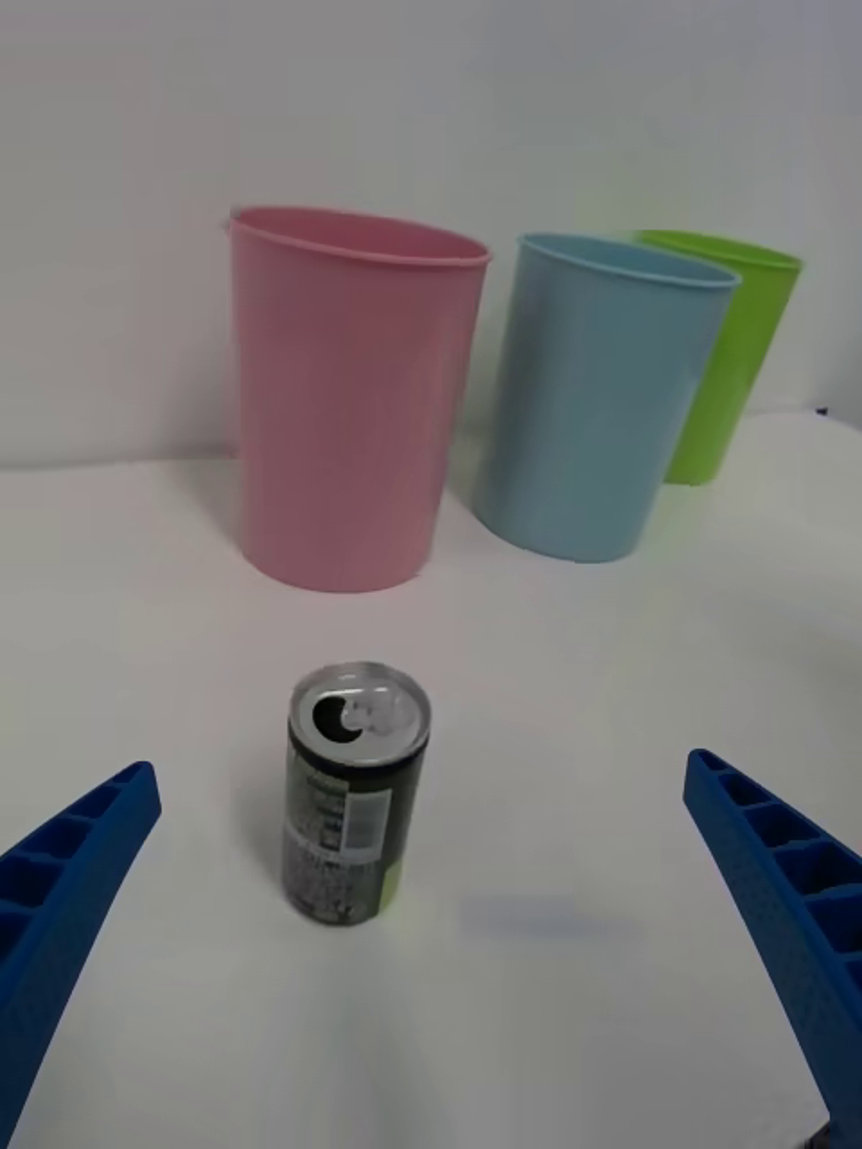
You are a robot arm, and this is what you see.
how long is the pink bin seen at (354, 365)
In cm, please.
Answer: 27.2
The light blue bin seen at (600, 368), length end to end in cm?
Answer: 26.5
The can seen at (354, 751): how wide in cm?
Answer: 4.7
